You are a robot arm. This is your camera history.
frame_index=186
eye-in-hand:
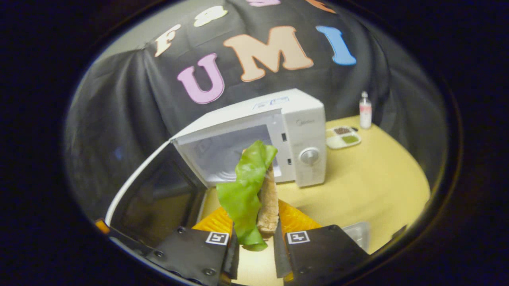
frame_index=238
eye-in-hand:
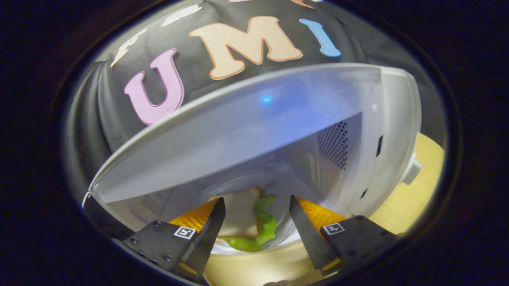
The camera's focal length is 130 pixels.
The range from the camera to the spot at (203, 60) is 31cm.
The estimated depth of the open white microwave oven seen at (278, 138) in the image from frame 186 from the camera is 28cm.
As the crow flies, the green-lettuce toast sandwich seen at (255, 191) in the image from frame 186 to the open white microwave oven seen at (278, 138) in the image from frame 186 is 20cm.
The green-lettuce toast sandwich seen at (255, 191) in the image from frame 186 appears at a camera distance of 10cm.
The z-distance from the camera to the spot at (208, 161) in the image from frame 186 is 42cm.
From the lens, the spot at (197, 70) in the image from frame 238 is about 32cm away.
